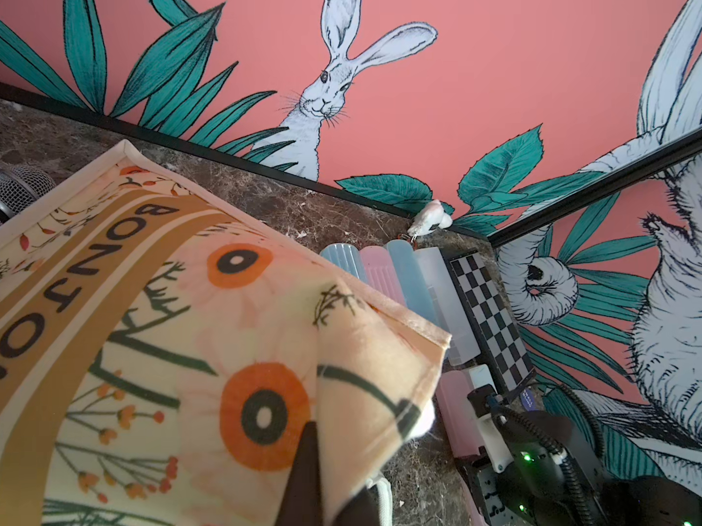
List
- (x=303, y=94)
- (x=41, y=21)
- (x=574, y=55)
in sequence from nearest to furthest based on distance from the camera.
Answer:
(x=41, y=21)
(x=303, y=94)
(x=574, y=55)

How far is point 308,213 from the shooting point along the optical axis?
545 millimetres

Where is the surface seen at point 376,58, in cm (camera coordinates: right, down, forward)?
(3.2, -25.0, 42.5)

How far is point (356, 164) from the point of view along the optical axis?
60.0 cm

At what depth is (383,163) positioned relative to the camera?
0.611 meters

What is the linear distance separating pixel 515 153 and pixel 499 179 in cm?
7.5

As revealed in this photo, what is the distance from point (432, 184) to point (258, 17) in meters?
0.454

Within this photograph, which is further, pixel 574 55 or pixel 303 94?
pixel 574 55

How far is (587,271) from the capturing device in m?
0.799

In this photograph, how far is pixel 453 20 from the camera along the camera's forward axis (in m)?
0.401

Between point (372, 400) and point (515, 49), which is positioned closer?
point (372, 400)

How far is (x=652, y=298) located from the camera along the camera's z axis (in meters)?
0.710

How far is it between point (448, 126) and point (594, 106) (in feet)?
0.818

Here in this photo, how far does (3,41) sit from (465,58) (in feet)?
1.786

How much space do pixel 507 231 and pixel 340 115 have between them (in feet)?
2.092

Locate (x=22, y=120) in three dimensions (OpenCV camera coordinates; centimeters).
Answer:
(-36.5, -14.9, 33.1)

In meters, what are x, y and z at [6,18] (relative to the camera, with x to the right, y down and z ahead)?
(-0.349, -0.232, 0.296)

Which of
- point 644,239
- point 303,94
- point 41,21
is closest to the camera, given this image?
point 41,21

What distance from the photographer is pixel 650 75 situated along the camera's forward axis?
1.769ft

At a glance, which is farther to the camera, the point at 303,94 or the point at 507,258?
the point at 507,258

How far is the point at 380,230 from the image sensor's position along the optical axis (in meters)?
0.646

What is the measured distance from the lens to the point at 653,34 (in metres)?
0.474

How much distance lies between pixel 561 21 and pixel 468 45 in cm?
11.7
